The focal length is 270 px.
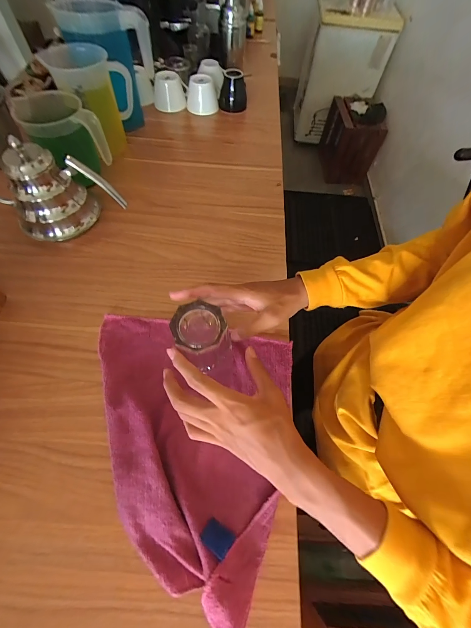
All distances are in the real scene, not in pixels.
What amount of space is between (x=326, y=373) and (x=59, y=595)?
0.463 metres

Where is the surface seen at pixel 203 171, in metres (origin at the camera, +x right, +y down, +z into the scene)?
(-0.077, -0.341, 0.633)

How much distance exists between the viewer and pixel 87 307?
1.464 ft

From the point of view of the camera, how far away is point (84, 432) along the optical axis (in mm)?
358

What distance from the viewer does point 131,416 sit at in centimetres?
35.2

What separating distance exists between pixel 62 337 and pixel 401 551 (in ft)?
1.580

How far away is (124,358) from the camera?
400 millimetres

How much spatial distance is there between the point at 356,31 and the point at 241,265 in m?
2.253

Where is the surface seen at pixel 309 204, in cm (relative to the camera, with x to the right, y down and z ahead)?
(57.3, -83.9, 203.9)

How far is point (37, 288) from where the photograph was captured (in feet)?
1.520

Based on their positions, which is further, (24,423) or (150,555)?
(24,423)

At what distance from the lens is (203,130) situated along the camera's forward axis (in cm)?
70.7

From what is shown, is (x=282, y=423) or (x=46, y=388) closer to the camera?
(x=282, y=423)

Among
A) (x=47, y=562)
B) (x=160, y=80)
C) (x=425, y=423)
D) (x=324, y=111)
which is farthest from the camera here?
(x=324, y=111)

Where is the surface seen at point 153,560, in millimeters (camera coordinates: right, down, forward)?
(-91, 273, 294)

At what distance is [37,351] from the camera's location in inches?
15.97

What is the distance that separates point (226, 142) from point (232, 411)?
0.688 meters

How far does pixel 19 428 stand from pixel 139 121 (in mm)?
754

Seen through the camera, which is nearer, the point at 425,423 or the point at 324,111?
the point at 425,423

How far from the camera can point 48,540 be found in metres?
0.303

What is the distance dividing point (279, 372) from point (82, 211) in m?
0.471

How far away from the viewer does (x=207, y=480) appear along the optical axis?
33.1cm

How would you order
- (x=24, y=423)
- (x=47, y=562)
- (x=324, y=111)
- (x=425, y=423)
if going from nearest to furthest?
(x=425, y=423)
(x=47, y=562)
(x=24, y=423)
(x=324, y=111)
